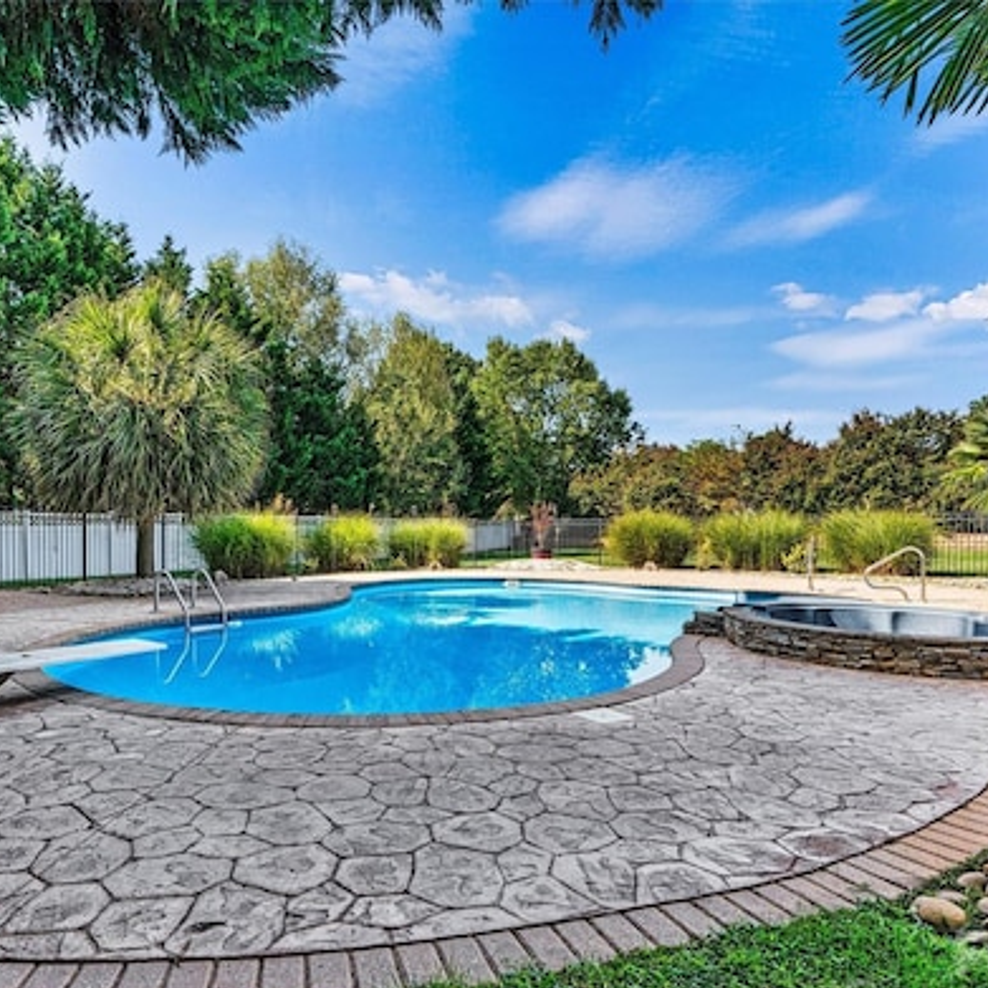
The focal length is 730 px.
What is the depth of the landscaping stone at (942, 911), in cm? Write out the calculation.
Edges: (913, 900), (967, 925)
Real size ≈ 18.6 cm
Apparent size = √((967 − 913)² + (925 − 900)²) = 60 px
Depth = focal length × real size ÷ apparent size = 730 × 18.6 ÷ 60 = 226.3 cm
